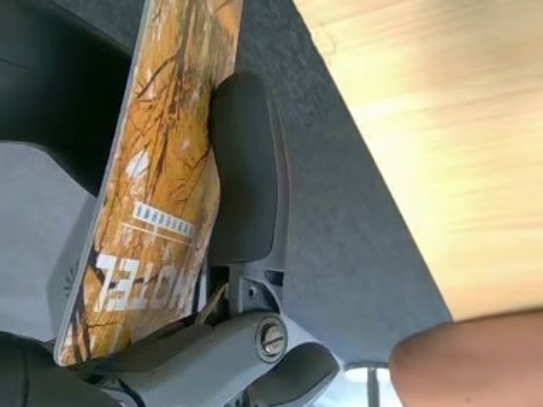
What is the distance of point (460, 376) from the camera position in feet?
1.69

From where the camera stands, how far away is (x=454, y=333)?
53.2 centimetres

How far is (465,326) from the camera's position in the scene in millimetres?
531

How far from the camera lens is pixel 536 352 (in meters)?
0.50

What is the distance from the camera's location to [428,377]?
0.53m

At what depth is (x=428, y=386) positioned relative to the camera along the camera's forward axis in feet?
1.73
